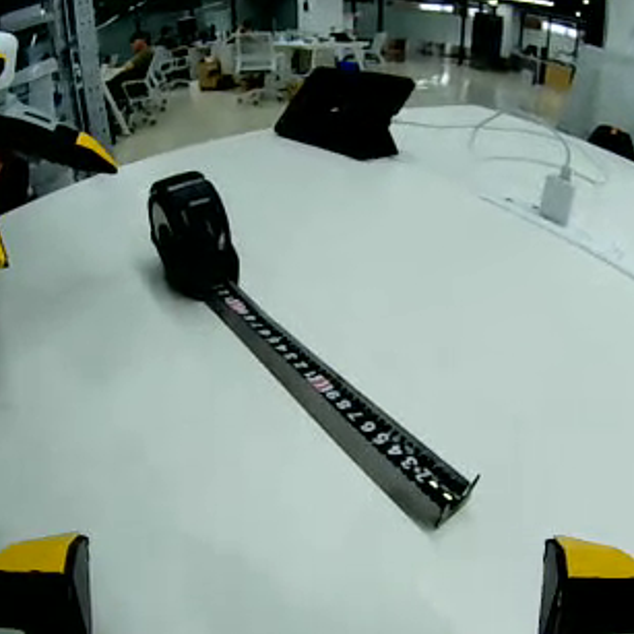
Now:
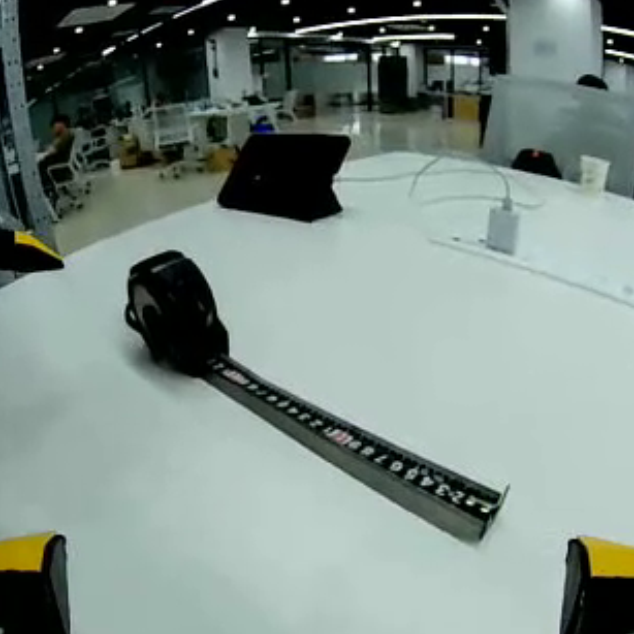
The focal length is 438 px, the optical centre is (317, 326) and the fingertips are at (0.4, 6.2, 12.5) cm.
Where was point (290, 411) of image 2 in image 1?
[279, 348]
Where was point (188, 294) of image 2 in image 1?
[201, 216]
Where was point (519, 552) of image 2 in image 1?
[486, 548]
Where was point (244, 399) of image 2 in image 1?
[240, 329]
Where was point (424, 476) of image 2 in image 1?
[394, 443]
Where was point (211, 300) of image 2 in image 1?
[225, 225]
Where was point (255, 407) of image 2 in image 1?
[247, 339]
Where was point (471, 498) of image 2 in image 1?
[437, 480]
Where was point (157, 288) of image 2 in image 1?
[172, 207]
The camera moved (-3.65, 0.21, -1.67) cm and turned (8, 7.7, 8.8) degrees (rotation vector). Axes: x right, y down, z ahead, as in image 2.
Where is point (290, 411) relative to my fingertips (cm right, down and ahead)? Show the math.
Match in image 1: (279, 348)
Lens distortion: small
With the camera's turn undone = (279, 348) rotated by (-8, -7.7, -8.8) degrees = (226, 422)
Disparity in x = 226 - 290 = -64 px
Pixels from centre = 226 - 317 = -91 px
Depth = (focal length * move right - pixels from centre * move ahead) / disparity = (438 * (-3.65) - (-91) * (-1.67)) / (-64) = (-1598.7 - 151.97) / (-64) = -1750.67 / (-64) = 27.4 cm
Right of the camera ≈ -1.8 cm
Down from the camera ≈ 5.4 cm
Offset = (right, down, depth) - fingertips = (-1.8, 5.4, 27.4) - (0.4, 6.2, 12.5) = (-2.2, -0.8, 14.9) cm
Would closing now pinch that exact spot? no
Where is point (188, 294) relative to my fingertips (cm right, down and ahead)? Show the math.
Match in image 1: (201, 216)
Lens distortion: small
With the camera's turn undone = (201, 216) rotated by (-8, -7.7, -8.8) degrees = (127, 299)
Disparity in x = 127 - 188 = -61 px
Pixels from centre = 127 - 317 = -190 px
Depth = (focal length * move right - pixels from centre * move ahead) / disparity = (438 * (-3.65) - (-190) * (-1.67)) / (-61) = (-1598.7 - 317.3) / (-61) = -1916 / (-61) = 31.4 cm
Right of the camera ≈ -9.6 cm
Down from the camera ≈ -2.4 cm
Offset = (right, down, depth) - fingertips = (-9.6, -2.4, 31.4) - (0.4, 6.2, 12.5) = (-10.0, -8.6, 18.9) cm
Would closing now pinch that exact spot? no
